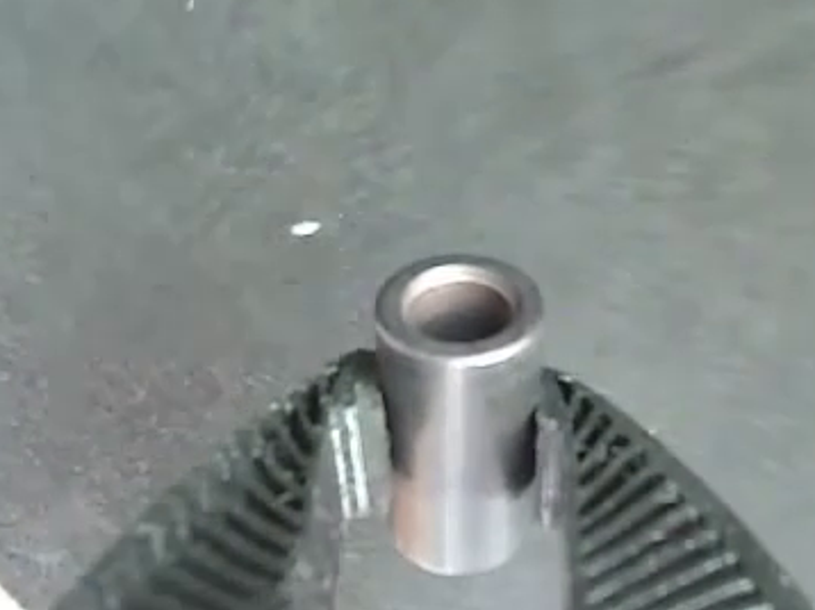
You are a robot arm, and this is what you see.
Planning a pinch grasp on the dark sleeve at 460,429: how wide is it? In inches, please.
0.7
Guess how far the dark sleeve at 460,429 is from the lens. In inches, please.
4.7
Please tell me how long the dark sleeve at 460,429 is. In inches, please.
1.6
